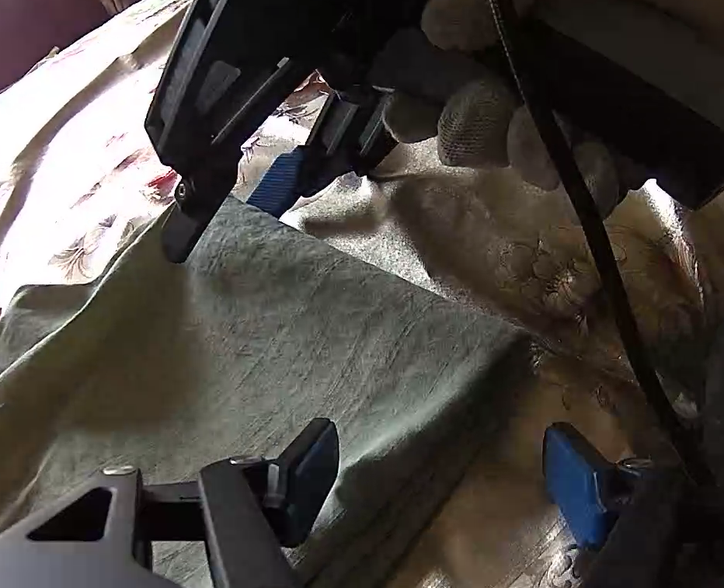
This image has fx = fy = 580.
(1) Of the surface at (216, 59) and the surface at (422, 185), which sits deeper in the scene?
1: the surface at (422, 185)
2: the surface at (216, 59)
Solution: 1
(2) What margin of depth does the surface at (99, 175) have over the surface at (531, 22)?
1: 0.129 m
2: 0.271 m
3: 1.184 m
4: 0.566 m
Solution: 2
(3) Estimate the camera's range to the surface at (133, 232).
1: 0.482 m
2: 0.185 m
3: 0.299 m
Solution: 3
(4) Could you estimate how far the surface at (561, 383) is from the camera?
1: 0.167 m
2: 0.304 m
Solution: 1
